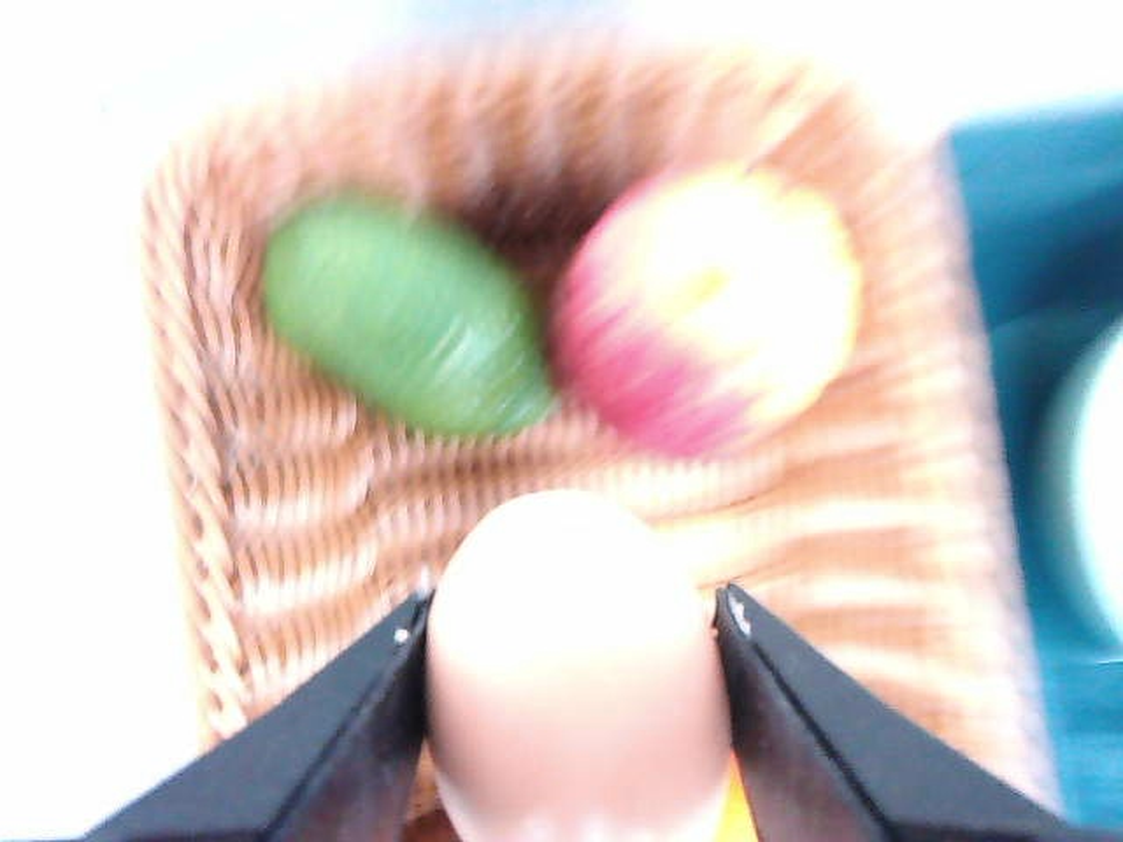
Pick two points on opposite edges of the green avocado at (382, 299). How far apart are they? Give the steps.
Actual size ≈ 7.9 cm
Edge pixels: (269, 243), (548, 383)
Size in pixels = √((548 - 269)² + (383 - 243)²) = 312 px
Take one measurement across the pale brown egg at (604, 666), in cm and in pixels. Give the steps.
Actual size ≈ 4.1 cm
Edge pixels: (429, 666), (720, 666)
Size in pixels = 720 - 429 = 291 px
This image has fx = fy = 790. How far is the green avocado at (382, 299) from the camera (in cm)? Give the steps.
Depth = focal length · actual size / size in pixels = 790 · 7.9 / 312 = 20.0 cm
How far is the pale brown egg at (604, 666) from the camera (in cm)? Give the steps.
Depth = focal length · actual size / size in pixels = 790 · 4.1 / 291 = 11.1 cm
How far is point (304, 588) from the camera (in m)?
0.220
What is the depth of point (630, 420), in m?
0.196
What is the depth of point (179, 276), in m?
0.194
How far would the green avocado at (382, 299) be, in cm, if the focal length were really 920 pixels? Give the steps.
Depth = focal length · actual size / size in pixels = 920 · 7.9 / 312 = 23.3 cm
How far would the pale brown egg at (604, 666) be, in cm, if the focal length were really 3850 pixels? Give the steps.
Depth = focal length · actual size / size in pixels = 3850 · 4.1 / 291 = 54.2 cm
